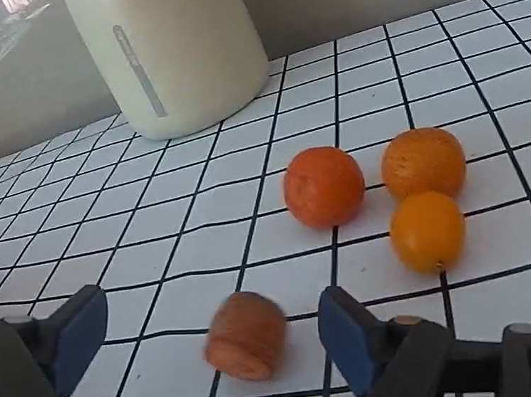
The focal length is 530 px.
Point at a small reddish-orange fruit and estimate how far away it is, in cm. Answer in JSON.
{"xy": [247, 336], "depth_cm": 18.5}
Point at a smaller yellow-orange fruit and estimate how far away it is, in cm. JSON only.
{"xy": [427, 230], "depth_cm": 18.7}
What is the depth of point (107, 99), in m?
0.580
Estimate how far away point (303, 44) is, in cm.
49.6
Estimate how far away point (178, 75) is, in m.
0.390
